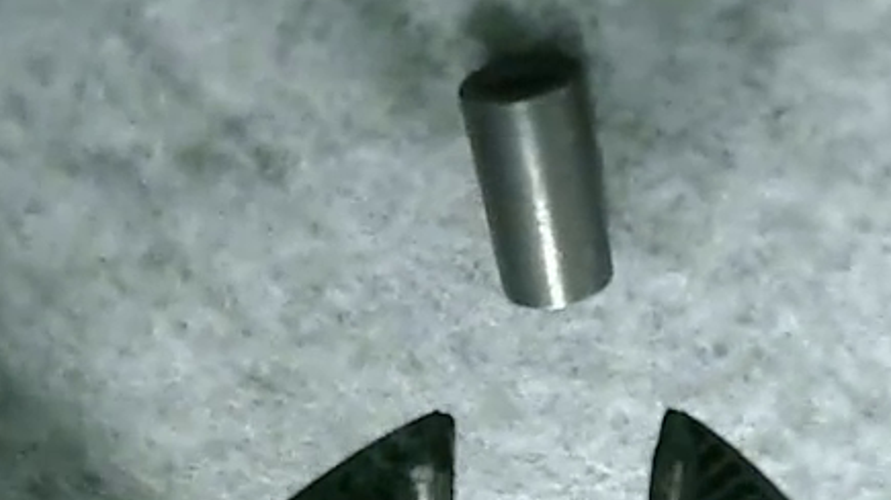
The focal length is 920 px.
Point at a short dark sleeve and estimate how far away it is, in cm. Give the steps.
Position in the image: (537, 179)
Edge pixels: (515, 52), (569, 303)
Size in pixels = sqrt((569 - 515)^2 + (303 - 52)^2) = 257 px
True size ≈ 3.8 cm
Depth = focal length * true size / size in pixels = 920 * 3.8 / 257 = 13.6 cm
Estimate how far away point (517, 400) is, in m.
0.17
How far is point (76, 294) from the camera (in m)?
0.18
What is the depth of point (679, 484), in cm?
11.8
